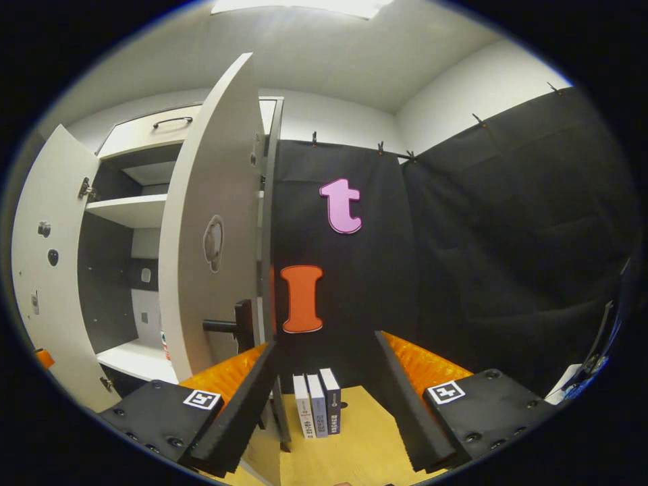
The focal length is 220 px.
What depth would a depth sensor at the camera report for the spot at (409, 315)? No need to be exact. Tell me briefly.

The spot at (409, 315) has a depth from the camera of 0.89 meters.

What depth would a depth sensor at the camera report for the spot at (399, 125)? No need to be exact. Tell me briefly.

The spot at (399, 125) has a depth from the camera of 1.89 meters.

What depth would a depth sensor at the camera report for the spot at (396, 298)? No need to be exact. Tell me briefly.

The spot at (396, 298) has a depth from the camera of 0.89 meters.

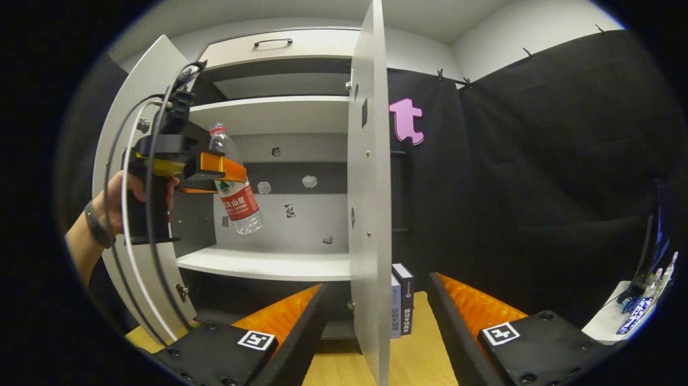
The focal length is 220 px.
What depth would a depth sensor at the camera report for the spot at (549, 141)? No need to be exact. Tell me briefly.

The spot at (549, 141) has a depth from the camera of 0.57 meters.

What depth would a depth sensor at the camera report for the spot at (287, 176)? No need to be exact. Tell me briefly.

The spot at (287, 176) has a depth from the camera of 0.76 meters.

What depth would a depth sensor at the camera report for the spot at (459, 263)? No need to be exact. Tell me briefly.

The spot at (459, 263) has a depth from the camera of 0.94 meters.

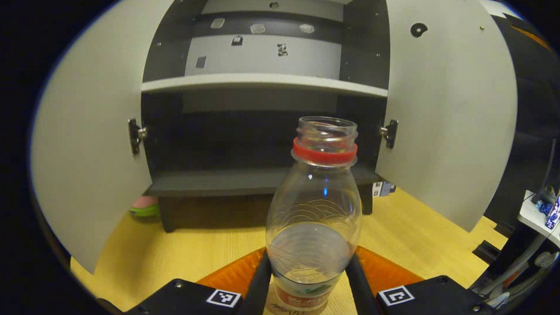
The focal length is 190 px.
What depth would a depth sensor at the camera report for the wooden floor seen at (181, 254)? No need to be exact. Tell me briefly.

The wooden floor seen at (181, 254) has a depth from the camera of 0.27 meters.

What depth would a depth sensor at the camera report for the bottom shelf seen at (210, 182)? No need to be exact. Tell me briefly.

The bottom shelf seen at (210, 182) has a depth from the camera of 0.31 meters.

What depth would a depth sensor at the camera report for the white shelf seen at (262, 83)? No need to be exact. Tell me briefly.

The white shelf seen at (262, 83) has a depth from the camera of 0.28 meters.

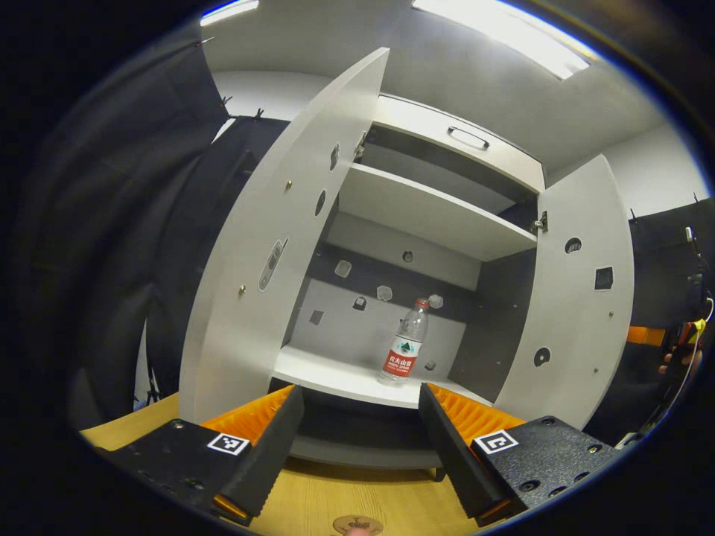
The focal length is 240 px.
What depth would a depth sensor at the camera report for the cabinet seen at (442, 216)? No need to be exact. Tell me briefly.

The cabinet seen at (442, 216) has a depth from the camera of 0.51 meters.

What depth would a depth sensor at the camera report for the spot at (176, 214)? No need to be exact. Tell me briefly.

The spot at (176, 214) has a depth from the camera of 0.67 meters.

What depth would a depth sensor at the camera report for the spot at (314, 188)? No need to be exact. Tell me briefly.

The spot at (314, 188) has a depth from the camera of 0.25 meters.

